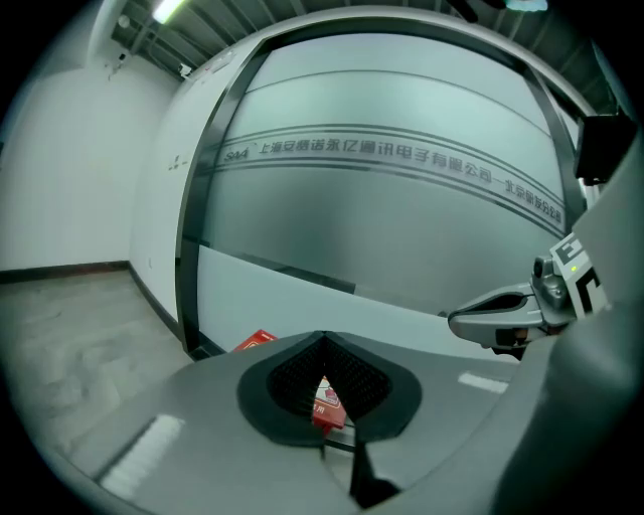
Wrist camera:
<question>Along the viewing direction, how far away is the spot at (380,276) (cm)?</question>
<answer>48.7 centimeters</answer>
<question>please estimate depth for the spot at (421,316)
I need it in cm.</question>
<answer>44.8 centimeters</answer>
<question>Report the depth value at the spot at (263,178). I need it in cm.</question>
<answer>61.7 centimeters</answer>
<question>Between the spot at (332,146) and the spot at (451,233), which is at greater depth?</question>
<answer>the spot at (332,146)</answer>
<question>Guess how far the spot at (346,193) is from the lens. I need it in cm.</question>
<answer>51.1 centimeters</answer>
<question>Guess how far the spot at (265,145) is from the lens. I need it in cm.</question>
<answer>61.1 centimeters</answer>
